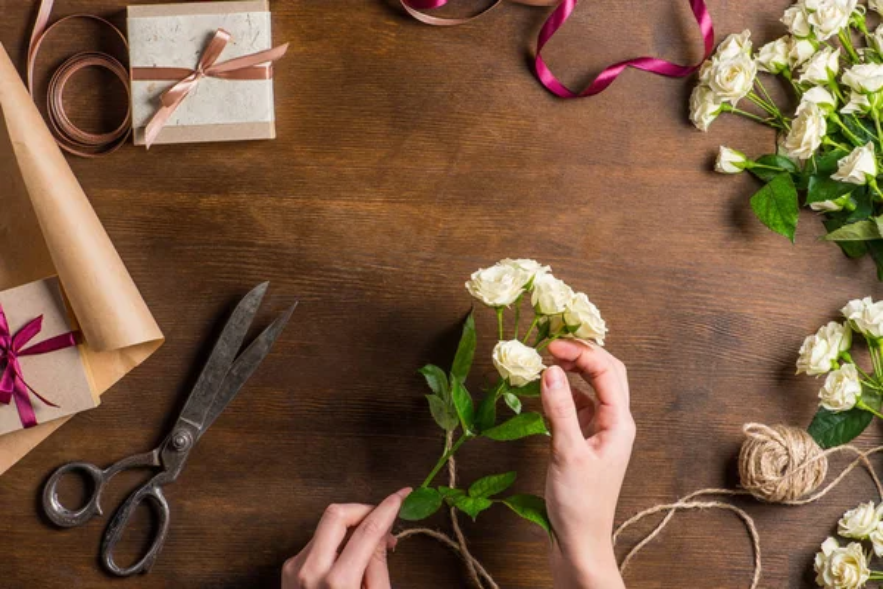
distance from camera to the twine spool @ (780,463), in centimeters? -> about 101.5 centimeters
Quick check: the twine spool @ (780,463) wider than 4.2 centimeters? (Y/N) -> Y
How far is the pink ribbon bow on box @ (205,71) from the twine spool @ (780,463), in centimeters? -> about 54.2 centimeters
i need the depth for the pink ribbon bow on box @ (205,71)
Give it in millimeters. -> about 1011 millimeters
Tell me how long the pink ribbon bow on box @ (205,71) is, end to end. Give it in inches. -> about 5.1 inches
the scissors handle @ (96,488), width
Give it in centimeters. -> about 4.5 centimeters
